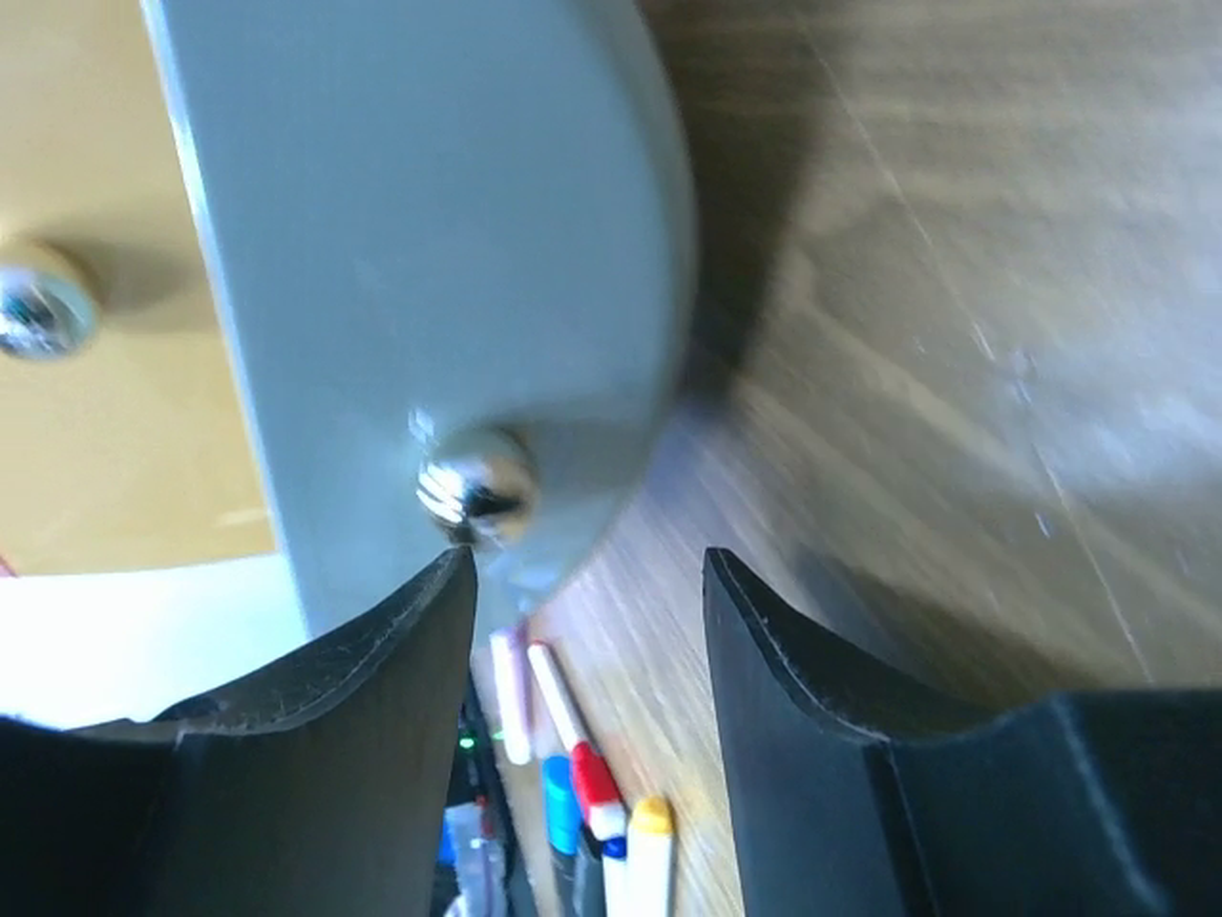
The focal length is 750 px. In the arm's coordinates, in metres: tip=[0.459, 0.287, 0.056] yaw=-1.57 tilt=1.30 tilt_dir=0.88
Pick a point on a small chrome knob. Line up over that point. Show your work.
Small chrome knob: at (478, 488)
Where the gripper would land: (760, 539)
Offset right in the image ~ 0.006 m (measured in the arm's xy plane; from this camera angle, the point appears left of the landing spot)
Offset up in the image ~ 0.018 m
Image right, in the arm's axes = (cos(yaw), sin(yaw)) = (cos(-1.57), sin(-1.57)) = (0.001, -1.000)
Image up, in the arm's axes = (-sin(yaw), cos(yaw)) = (1.000, 0.001)
Move = offset right * image right + offset up * image up = 0.006 * (0.001, -1.000) + 0.018 * (1.000, 0.001) = (0.018, -0.006) m
Target = tip + move = (0.459, 0.287) + (0.018, -0.006) = (0.477, 0.281) m
Length of the move = sqrt(0.018**2 + (-0.006)**2) = 0.019 m
Already lined up (within 0.02 m)? 0.019 < 0.02, so yes
